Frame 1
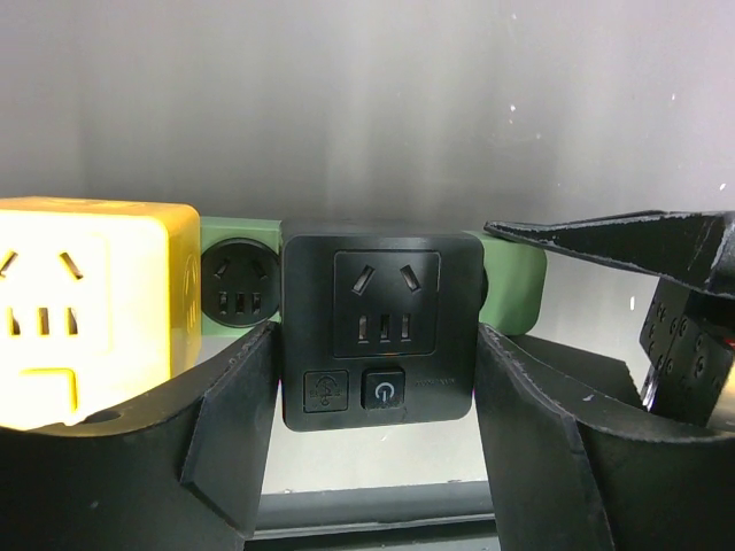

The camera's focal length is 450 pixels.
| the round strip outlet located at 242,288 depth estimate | 17 centimetres |
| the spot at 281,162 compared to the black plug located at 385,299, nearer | the black plug located at 385,299 |
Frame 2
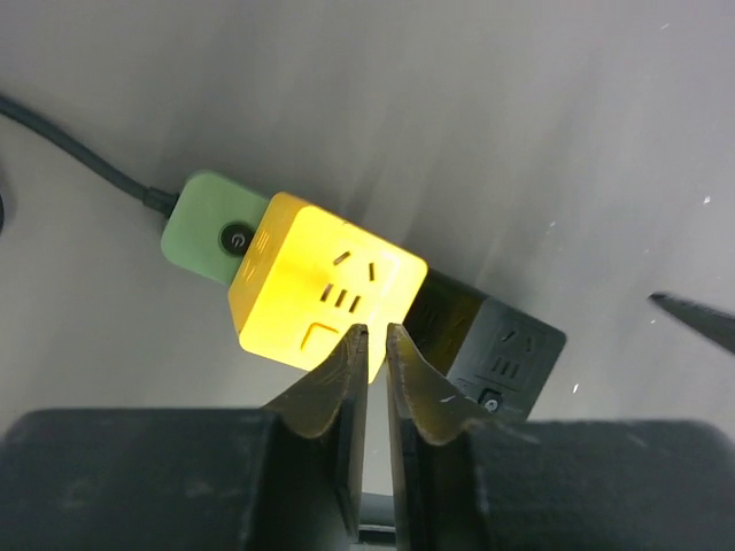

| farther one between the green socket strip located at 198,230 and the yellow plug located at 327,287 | the green socket strip |
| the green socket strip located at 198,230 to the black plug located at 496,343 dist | 15 centimetres |
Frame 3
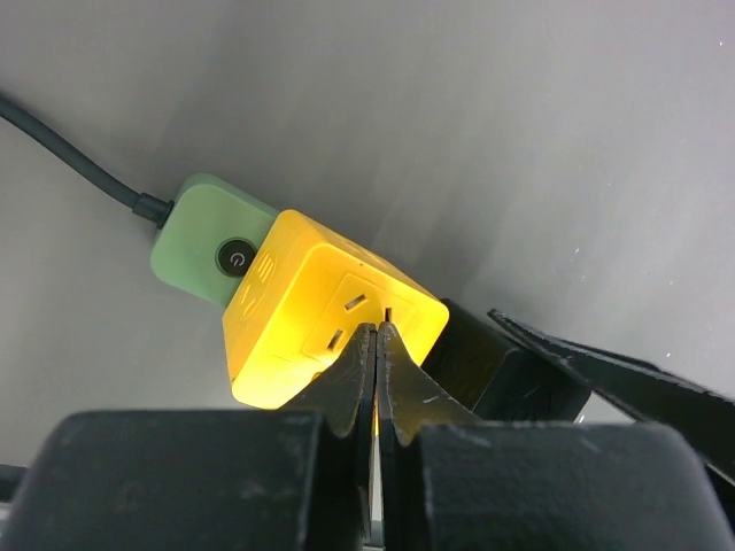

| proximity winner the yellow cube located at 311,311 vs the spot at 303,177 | the yellow cube located at 311,311 |
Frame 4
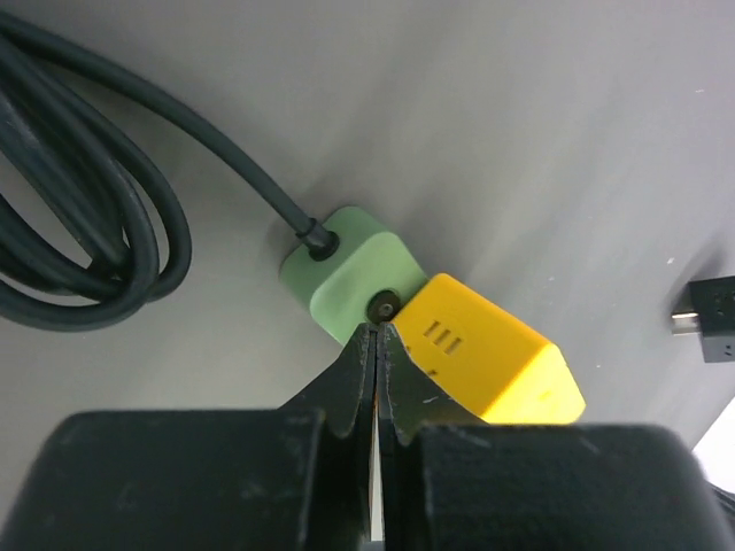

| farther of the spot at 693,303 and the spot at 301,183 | the spot at 693,303 |
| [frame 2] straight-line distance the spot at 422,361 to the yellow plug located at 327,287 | 7 centimetres |
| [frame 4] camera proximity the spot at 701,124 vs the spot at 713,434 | the spot at 701,124 |
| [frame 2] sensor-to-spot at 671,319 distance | 39 centimetres |
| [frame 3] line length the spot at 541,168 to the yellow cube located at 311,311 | 18 centimetres |
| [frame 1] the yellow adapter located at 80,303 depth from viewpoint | 12 centimetres |
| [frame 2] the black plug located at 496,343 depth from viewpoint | 20 centimetres |
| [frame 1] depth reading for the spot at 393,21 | 22 centimetres |
